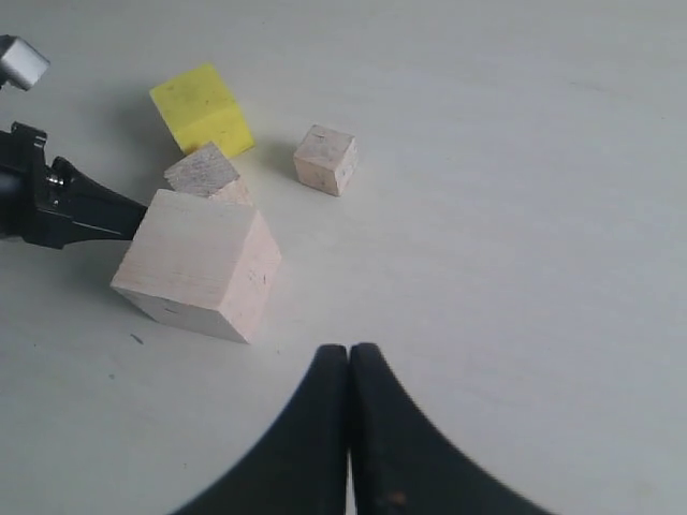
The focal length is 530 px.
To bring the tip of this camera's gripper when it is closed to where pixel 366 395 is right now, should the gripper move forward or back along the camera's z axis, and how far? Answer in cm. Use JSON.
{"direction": "back", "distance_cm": 3.0}

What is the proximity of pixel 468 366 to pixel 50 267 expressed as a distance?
36.2cm

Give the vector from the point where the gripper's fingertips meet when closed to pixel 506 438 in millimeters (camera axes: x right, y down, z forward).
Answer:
(108, 101, 237)

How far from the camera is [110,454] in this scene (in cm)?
38.4

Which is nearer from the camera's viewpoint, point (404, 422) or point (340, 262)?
point (404, 422)

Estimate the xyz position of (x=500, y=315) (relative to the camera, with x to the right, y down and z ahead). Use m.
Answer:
(0.119, 0.058, 0.398)

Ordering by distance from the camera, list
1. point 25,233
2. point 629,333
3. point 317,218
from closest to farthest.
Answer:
1. point 25,233
2. point 629,333
3. point 317,218

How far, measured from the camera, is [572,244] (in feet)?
1.37

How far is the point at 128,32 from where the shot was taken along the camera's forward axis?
1.979 feet

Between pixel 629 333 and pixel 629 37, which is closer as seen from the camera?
pixel 629 333

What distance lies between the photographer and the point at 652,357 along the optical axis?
37.1cm

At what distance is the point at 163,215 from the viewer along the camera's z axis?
376mm

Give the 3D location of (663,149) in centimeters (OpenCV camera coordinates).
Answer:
(27.0, -7.4, 44.9)

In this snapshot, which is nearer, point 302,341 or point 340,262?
point 302,341

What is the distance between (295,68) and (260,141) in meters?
0.10

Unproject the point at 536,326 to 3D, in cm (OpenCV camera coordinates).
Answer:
(14.3, 6.5, 39.1)

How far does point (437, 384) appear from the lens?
1.244ft

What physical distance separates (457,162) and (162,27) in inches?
14.68

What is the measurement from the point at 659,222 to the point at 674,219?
12mm

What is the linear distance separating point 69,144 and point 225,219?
0.870ft

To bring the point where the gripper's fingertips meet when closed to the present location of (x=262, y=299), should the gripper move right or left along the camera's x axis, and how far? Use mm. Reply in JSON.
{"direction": "left", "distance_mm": 64}

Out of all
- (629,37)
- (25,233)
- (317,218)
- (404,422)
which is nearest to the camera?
(404,422)

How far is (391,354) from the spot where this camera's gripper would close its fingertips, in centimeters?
28.1

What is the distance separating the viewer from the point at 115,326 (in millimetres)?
432

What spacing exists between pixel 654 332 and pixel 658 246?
0.07 m

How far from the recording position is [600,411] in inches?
14.12

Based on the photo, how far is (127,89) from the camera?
1.839 feet
